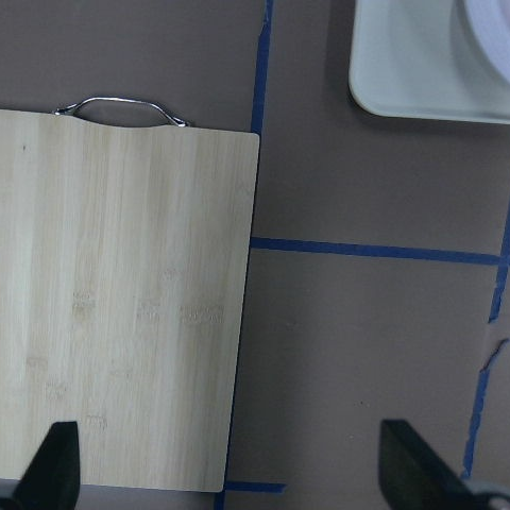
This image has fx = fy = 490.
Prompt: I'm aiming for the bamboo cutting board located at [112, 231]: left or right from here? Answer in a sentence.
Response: Horizontally, the bamboo cutting board located at [112, 231] is offset from the gripper to the left.

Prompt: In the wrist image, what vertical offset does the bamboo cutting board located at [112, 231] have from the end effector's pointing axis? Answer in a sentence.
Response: In the eye-in-hand camera, the up/down gap between the gripper's aim and the bamboo cutting board located at [112, 231] is 0.049 metres up.

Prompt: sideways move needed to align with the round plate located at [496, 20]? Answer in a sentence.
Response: The left-right offset of the round plate located at [496, 20] with respect to the end effector is 0.249 metres right.

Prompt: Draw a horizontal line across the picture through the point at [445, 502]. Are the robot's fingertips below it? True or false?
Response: False.

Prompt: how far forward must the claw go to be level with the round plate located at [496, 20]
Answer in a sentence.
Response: Measured along the approach axis, the fingertips are short of the round plate located at [496, 20] by 0.286 metres.

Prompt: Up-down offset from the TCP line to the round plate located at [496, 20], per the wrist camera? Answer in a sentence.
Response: For the arm to point straight at the round plate located at [496, 20], its up/down shift in the gripper's own frame is 0.228 metres up.

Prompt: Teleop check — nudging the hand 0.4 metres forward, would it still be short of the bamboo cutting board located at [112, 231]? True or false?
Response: false

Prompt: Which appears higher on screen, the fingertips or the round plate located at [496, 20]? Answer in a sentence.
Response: In the 2D image, the round plate located at [496, 20] appears higher than the fingertips.

